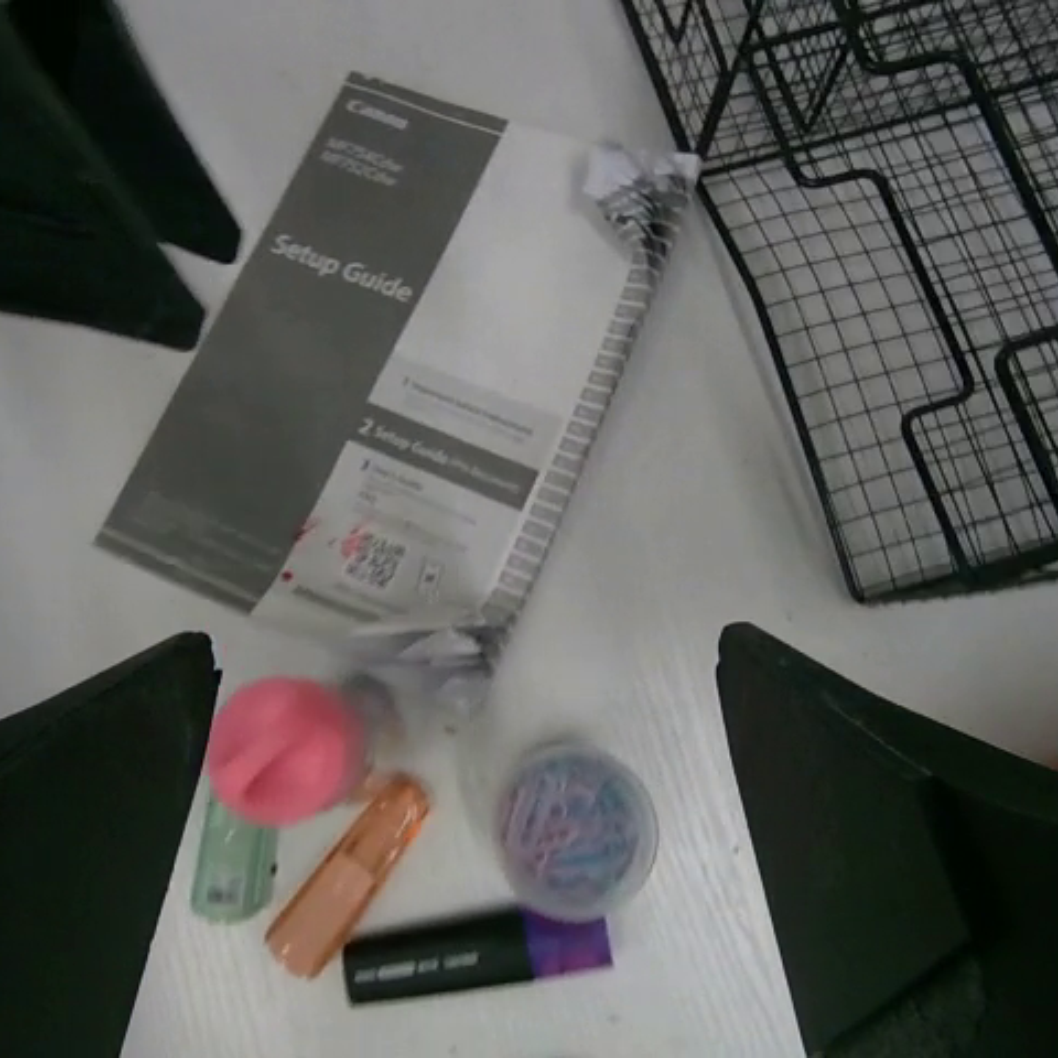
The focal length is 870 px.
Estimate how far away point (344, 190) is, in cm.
41.7
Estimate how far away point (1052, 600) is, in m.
0.37
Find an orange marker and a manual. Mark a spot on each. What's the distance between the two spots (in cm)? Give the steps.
Orange marker: at (311, 926), depth ≈ 34.1 cm
Manual: at (366, 450), depth ≈ 38.9 cm
Gap across the image ≈ 19.2 cm
Depth gap = 38.9 - 34.1 = 4.8 cm
Total distance = √(gap across the image² + depth gap²) = √(19.2² + 4.8²) = 19.8 cm
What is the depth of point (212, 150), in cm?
42.3
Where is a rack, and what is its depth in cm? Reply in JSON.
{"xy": [948, 186], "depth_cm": 40.9}
